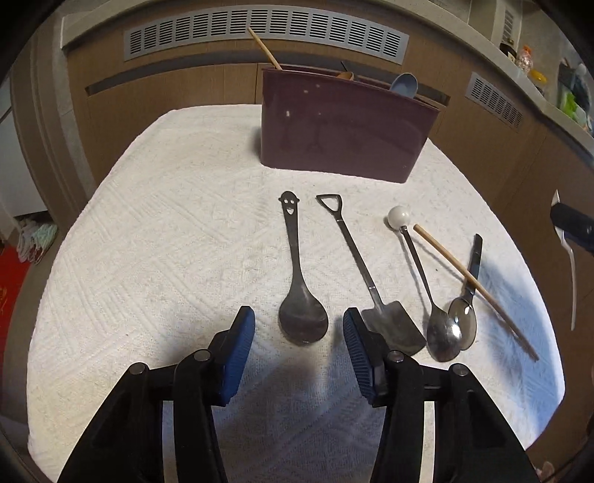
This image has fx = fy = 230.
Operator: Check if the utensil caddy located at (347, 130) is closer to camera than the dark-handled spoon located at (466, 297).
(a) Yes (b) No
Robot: (b) No
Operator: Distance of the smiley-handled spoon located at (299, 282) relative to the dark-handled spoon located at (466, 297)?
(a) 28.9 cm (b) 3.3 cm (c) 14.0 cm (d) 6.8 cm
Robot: (c) 14.0 cm
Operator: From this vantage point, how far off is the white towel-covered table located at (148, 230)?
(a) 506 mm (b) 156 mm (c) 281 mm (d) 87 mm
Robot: (b) 156 mm
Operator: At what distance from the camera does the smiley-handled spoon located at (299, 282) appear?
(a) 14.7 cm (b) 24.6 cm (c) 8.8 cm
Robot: (a) 14.7 cm
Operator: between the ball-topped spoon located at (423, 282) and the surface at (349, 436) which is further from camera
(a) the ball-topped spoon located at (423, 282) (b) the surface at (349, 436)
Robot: (a) the ball-topped spoon located at (423, 282)
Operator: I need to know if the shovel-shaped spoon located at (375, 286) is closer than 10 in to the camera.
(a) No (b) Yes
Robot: (b) Yes
